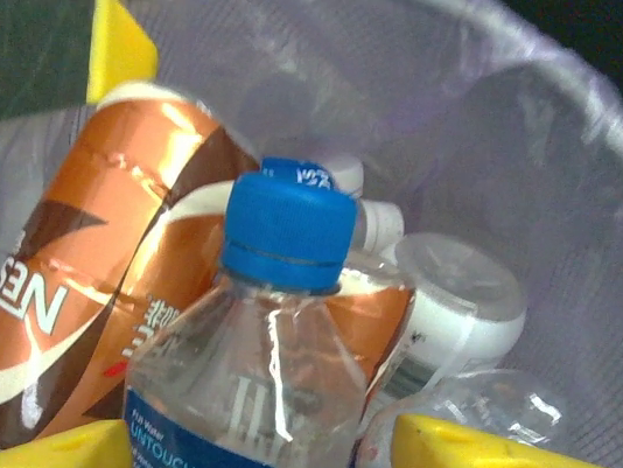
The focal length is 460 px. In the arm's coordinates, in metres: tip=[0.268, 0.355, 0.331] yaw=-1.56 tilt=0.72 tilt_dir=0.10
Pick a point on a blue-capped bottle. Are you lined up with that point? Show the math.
Blue-capped bottle: pixel (279, 337)
Spot straight below the gripper: (262, 439)
Error right in the image ≈ 0.004 m
Error up in the image ≈ 0.021 m
Image right, in the arm's axes = (cos(yaw), sin(yaw)) = (cos(-1.56), sin(-1.56)) = (0.011, -1.000)
Image up, in the arm's axes = (-sin(yaw), cos(yaw)) = (1.000, 0.011)
Move = error right × image right + error up × image up = 0.004 × (0.011, -1.000) + 0.021 × (1.000, 0.011) = (0.021, -0.004) m
Goal = tip + move = (0.268, 0.355) + (0.021, -0.004) = (0.289, 0.351) m
Length of the move = √(0.021² + (-0.004)²) = 0.021 m
Lined up (within 0.02 m)? 0.021 ≥ 0.02, so no
